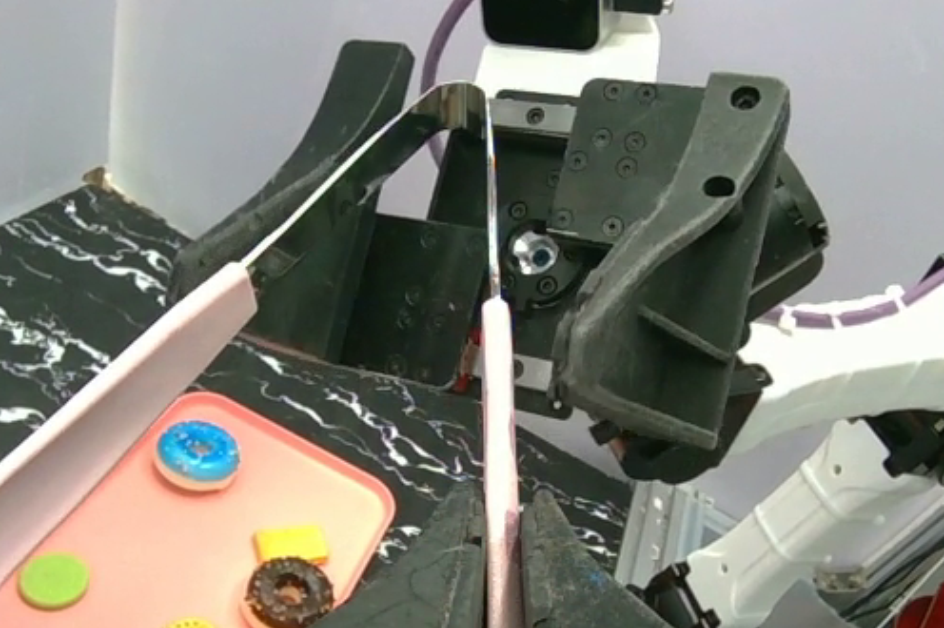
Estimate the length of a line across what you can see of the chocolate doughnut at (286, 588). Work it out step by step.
Physical size ≈ 6.4 cm
Edges: (246, 594), (332, 594)
Size in the image = 332 - 246 = 86 px
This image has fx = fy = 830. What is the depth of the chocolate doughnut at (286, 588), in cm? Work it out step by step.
Distance from the camera = focal length × physical size / size in the image = 830 × 6.4 / 86 = 61.8 cm
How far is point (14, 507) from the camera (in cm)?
14.2
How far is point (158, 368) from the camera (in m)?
0.162
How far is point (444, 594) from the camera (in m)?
0.091
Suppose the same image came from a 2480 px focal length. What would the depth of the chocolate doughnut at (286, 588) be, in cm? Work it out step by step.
Distance from the camera = focal length × physical size / size in the image = 2480 × 6.4 / 86 = 184.6 cm
